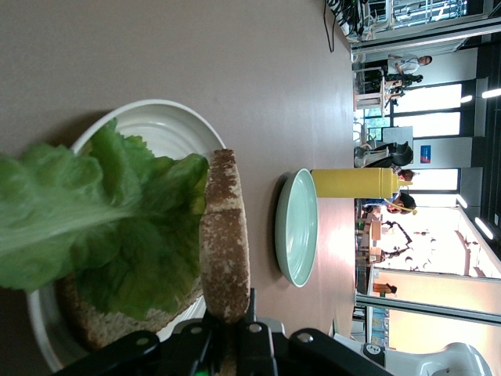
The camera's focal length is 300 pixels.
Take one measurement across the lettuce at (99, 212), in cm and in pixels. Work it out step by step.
Physical size ≈ 9.9 cm
Edge pixels: (92, 305), (107, 123)
Size in pixels = √((107 − 92)² + (305 − 123)²) = 183 px
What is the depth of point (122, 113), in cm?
17.8
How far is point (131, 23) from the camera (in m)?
0.212
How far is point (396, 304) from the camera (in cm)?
158.3
